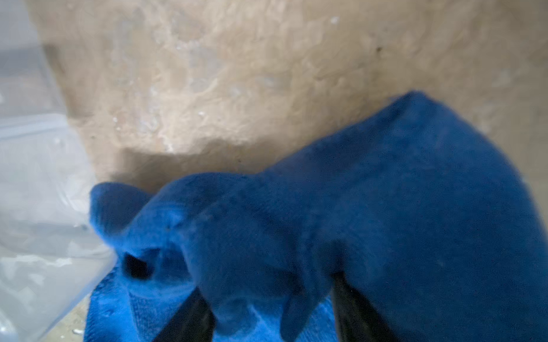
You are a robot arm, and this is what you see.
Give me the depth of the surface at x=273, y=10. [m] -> Roughly 0.060 m.
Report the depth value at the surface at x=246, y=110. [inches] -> I'd estimate 2.8 in.
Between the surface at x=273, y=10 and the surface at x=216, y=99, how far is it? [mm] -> About 32 mm, straight-line.
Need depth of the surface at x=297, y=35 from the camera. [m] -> About 0.061 m from the camera.
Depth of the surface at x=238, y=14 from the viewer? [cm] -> Depth: 6.2 cm.
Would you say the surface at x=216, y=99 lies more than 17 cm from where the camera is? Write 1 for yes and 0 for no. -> 0
